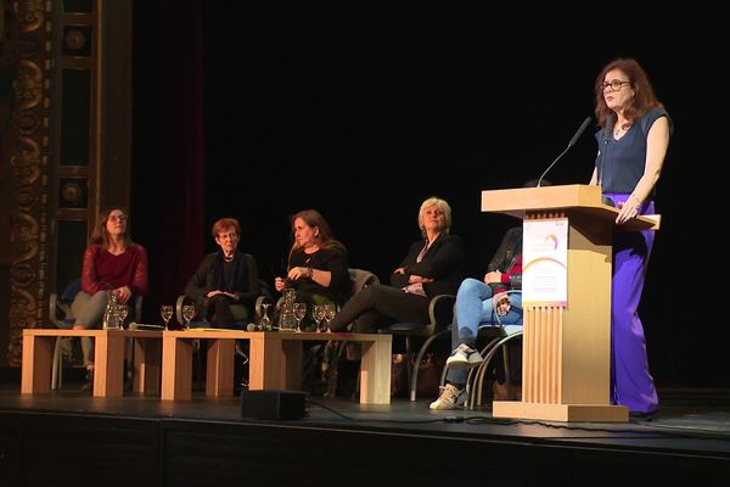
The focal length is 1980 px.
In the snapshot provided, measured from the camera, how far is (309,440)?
19.3ft

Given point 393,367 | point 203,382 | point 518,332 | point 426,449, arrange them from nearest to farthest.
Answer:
point 426,449 < point 518,332 < point 393,367 < point 203,382

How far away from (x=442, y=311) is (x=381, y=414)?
237 centimetres

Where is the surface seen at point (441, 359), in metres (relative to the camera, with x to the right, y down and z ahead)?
(0.38, 0.58, 9.83)

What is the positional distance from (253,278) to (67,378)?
2009 mm

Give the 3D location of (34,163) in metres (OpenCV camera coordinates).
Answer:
(-2.03, -0.49, 12.16)

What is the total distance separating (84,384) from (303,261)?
5.70 ft

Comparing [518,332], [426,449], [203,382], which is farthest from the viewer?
[203,382]

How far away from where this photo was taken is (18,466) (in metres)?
6.76

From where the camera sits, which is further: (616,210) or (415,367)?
(415,367)

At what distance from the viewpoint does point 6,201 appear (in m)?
12.1

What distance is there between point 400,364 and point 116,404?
97.3 inches

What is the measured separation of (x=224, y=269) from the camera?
10512 millimetres

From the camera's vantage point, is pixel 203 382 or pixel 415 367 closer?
pixel 415 367

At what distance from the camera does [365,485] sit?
5703 millimetres

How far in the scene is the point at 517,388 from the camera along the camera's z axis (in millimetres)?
8751

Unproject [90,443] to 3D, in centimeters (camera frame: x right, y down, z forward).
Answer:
(-91, 67, 658)

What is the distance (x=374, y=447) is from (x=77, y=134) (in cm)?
695

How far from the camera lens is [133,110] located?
12505 mm

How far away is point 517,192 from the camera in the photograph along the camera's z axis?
6.41 m

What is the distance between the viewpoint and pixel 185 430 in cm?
631

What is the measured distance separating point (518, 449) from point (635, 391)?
5.77 ft
